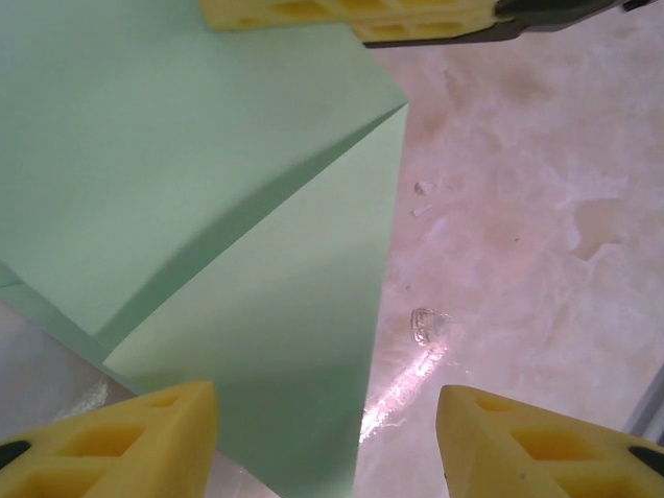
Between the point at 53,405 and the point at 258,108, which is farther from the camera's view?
the point at 53,405

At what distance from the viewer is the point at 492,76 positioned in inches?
7.98

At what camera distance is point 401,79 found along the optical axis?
0.18 m

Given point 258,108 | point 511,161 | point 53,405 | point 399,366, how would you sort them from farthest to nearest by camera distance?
point 511,161 → point 399,366 → point 53,405 → point 258,108

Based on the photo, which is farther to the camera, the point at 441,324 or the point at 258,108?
the point at 441,324

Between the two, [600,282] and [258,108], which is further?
[600,282]

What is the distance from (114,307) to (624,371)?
0.726 feet

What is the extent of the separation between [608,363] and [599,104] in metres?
0.14

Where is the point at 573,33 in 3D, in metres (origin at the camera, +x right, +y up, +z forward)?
(0.134, 0.119, 0.229)

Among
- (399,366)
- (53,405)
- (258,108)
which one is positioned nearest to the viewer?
(258,108)

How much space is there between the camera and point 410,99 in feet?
0.60

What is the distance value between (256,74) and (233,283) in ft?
0.17

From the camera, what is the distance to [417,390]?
159mm

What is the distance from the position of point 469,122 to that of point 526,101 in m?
0.04

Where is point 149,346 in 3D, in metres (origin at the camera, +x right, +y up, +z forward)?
(-0.045, -0.024, 0.100)

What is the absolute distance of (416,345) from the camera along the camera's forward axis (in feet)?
0.53

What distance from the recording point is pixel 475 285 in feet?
0.58

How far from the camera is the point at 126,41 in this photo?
0.303 feet

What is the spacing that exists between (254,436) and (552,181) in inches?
7.10

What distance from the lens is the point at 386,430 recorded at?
15.3 centimetres

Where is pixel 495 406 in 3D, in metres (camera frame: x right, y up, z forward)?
(0.032, -0.030, 0.079)

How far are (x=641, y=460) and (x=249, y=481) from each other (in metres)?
0.12

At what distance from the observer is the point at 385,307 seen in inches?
6.37
